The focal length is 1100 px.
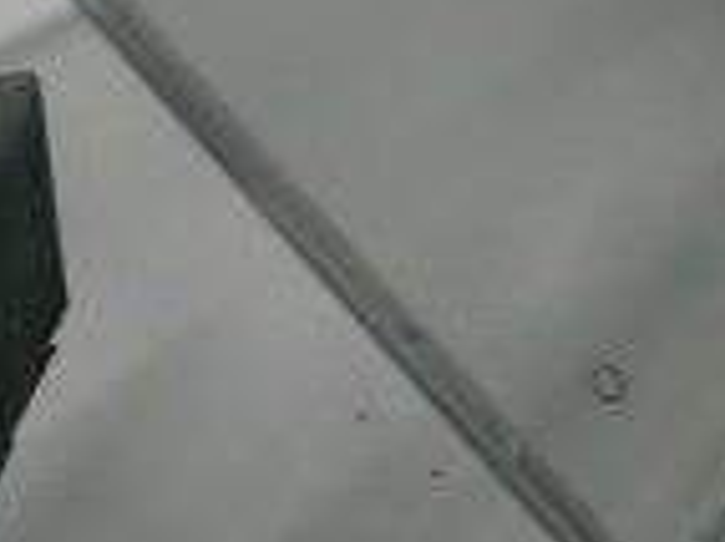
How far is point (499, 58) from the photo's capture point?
16.8 cm

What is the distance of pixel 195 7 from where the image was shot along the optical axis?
6.05 inches

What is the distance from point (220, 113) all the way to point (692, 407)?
7.4cm

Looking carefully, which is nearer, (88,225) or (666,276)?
(88,225)

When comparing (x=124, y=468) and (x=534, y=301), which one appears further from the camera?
(x=534, y=301)

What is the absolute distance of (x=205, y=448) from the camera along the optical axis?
122 millimetres

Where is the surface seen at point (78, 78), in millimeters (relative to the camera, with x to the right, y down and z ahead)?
(-37, -25, 142)

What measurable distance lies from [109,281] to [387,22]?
0.062 metres

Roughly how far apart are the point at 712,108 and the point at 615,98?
1.8 cm

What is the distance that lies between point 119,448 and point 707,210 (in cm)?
9.5

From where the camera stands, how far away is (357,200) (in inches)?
5.75

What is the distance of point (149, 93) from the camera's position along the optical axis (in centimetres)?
14.4

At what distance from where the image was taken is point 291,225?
5.54 inches

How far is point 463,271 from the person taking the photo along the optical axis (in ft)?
0.477

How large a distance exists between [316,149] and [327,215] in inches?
0.41

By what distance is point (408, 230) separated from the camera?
146 millimetres

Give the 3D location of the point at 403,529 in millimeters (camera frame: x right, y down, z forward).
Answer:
(5, 29, 125)

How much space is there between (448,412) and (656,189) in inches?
2.12

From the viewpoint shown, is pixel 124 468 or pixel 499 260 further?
pixel 499 260

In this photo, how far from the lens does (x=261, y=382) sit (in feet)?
0.422

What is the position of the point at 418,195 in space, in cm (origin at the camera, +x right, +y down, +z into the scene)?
(0.8, -1.1, 14.9)
